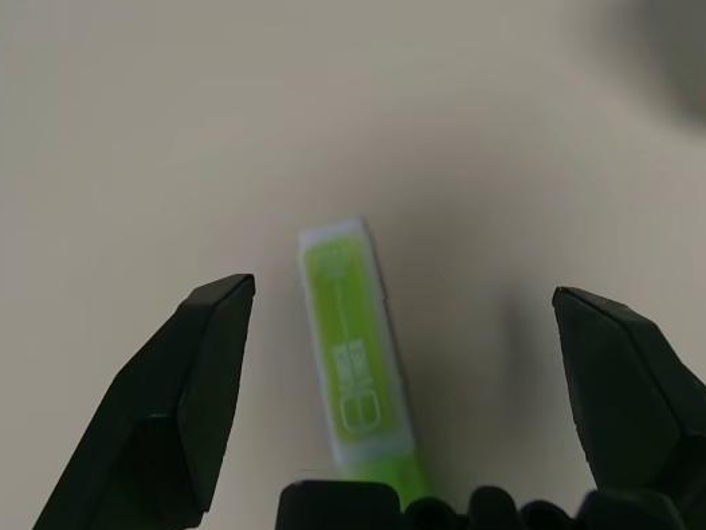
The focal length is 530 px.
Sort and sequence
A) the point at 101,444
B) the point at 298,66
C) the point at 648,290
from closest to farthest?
1. the point at 101,444
2. the point at 648,290
3. the point at 298,66

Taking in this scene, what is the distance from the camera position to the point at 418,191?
0.593 feet

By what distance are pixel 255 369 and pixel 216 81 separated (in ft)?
0.37

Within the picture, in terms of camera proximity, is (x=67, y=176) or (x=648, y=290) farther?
(x=67, y=176)

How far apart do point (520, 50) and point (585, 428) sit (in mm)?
132

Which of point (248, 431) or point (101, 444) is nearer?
point (101, 444)

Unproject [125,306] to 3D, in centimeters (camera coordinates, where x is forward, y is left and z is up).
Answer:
(20.1, 8.5, -1.6)

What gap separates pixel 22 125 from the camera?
23.1cm

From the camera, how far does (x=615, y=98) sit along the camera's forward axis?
0.554 feet

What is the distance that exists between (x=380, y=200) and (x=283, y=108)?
0.174 ft

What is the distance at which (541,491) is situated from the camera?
0.500 ft

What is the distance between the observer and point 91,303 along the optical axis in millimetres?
204

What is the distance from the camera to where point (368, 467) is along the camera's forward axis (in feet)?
0.51

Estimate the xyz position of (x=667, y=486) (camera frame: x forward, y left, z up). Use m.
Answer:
(0.076, -0.047, -0.033)

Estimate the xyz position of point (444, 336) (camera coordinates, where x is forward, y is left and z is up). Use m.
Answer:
(0.169, -0.030, -0.023)

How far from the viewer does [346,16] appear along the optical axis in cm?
20.1

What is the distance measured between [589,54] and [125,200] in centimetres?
17.6

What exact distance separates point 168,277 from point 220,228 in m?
0.03

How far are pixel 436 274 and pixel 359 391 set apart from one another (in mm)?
46

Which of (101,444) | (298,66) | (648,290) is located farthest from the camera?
(298,66)

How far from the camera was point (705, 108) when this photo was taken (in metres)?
0.16

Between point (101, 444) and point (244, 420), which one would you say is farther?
point (244, 420)

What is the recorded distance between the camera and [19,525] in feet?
0.62
